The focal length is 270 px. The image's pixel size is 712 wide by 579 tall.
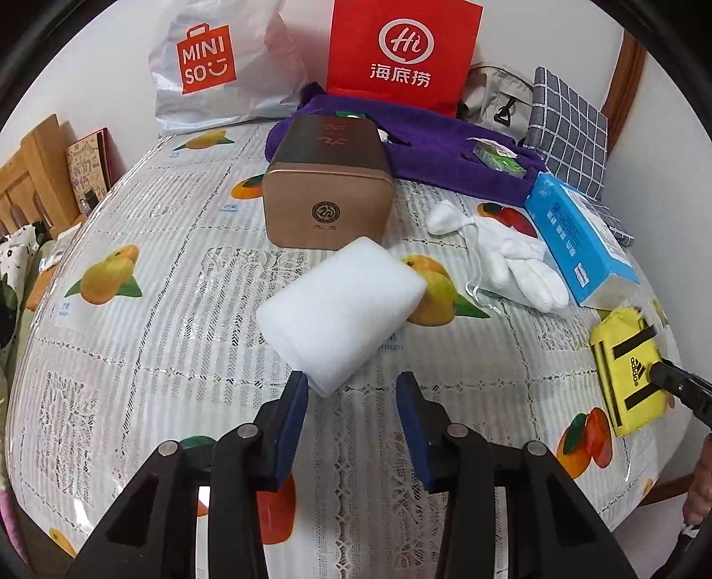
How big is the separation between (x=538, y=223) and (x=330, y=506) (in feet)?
1.113

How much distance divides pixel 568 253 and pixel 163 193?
421 millimetres

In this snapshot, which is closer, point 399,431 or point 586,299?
point 399,431

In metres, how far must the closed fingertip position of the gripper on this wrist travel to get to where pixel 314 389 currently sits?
0.019

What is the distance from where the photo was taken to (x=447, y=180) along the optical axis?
257 millimetres

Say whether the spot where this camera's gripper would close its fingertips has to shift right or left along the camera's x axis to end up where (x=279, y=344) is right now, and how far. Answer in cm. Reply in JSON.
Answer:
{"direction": "left", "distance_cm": 3.5}

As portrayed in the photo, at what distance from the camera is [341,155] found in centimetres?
15.4

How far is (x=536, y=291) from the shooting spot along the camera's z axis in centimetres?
16.2

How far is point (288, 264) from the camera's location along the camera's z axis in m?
0.181

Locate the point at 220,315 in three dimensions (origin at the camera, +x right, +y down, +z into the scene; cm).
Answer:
(-7.8, 0.3, 15.1)

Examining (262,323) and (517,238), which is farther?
(517,238)

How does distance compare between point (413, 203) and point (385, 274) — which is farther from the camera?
point (413, 203)

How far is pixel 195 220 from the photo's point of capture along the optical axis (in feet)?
0.641

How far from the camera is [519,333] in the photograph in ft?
0.565

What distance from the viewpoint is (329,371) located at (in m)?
0.122

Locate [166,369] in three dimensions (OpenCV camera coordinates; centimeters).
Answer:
(-10.5, 3.4, 12.7)

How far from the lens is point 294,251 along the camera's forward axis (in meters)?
0.188

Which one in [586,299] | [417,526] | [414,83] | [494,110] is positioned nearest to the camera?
[417,526]

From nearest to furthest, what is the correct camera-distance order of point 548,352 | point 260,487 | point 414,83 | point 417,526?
point 260,487 → point 417,526 → point 548,352 → point 414,83

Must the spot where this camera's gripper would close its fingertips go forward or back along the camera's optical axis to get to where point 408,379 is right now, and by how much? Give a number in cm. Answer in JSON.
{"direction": "back", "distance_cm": 2.6}

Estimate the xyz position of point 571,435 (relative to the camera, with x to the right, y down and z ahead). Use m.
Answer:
(0.155, 0.089, 0.131)

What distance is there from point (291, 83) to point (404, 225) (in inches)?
11.89

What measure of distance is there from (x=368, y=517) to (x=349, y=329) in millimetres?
93

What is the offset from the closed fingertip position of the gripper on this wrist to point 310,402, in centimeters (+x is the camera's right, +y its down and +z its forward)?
(-2.0, 1.2, 0.1)

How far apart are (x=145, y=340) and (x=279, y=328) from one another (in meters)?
0.095

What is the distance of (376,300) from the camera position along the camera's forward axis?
137 millimetres

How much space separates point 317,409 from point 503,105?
55.3cm
